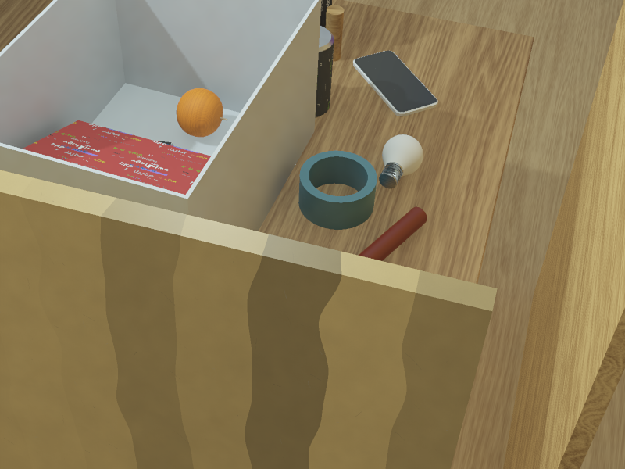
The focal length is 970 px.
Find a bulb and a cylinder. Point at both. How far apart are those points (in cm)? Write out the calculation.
Bulb: at (400, 159), depth ≈ 127.7 cm
Cylinder: at (335, 27), depth ≈ 145.4 cm
Gap across the image ≈ 22.7 cm
Depth gap = 145.4 − 127.7 = 17.7 cm
Distance = √(gap across the image² + depth gap²) = √(22.7² + 17.7²) = 28.8 cm
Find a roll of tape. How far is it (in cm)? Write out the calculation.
Pixel: (341, 173)
Edge pixels: (299, 188), (375, 191)
Size in pixels = √((375 − 299)² + (191 − 188)²) = 76 px
Actual size ≈ 9.6 cm
Distance from the camera = focal length × actual size / size in pixels = 970 × 9.6 / 76 = 122.5 cm
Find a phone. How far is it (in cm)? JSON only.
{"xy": [395, 83], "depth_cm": 145.1}
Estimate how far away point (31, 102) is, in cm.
119.7
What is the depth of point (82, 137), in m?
1.225
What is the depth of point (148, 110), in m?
1.391
